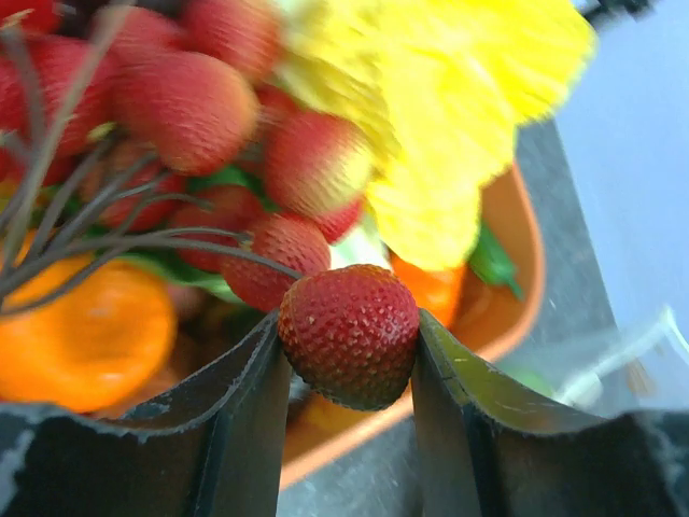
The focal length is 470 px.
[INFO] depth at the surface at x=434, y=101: 0.21 m
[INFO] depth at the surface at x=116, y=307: 0.20 m
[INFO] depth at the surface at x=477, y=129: 0.23 m
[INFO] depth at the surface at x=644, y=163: 0.66 m
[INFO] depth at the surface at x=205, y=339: 0.24 m
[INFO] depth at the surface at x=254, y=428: 0.08 m
